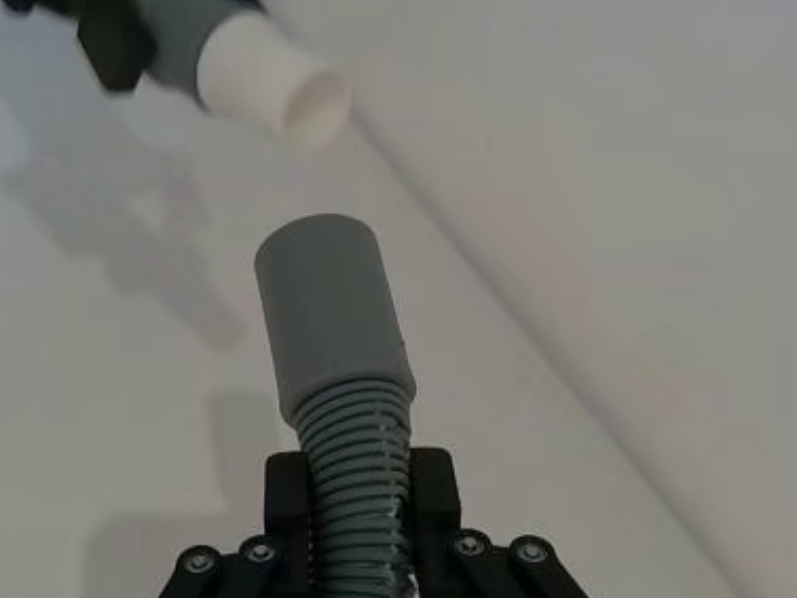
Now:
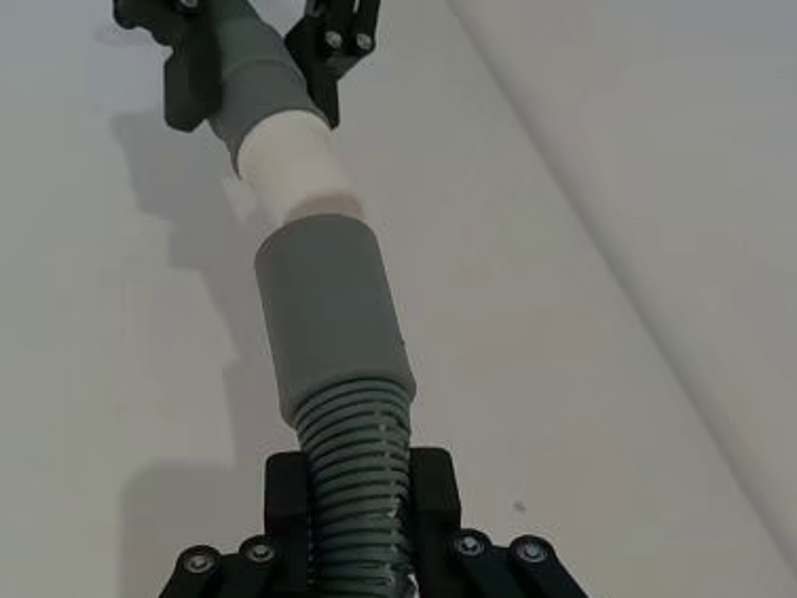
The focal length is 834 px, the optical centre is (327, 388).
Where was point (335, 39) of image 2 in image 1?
moved
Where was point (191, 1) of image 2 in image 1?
moved
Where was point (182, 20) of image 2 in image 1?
moved
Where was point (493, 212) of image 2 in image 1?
hidden
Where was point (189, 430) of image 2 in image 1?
out of view
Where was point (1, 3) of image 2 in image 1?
out of view
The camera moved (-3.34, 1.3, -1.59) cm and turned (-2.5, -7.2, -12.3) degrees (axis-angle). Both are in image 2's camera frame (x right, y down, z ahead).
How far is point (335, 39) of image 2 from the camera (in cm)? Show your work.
Match in image 1: it moved, so can't triangulate
Estimated depth ≈ 21.4 cm
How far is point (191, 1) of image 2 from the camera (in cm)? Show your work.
Match in image 1: it moved, so can't triangulate
Estimated depth ≈ 20.0 cm
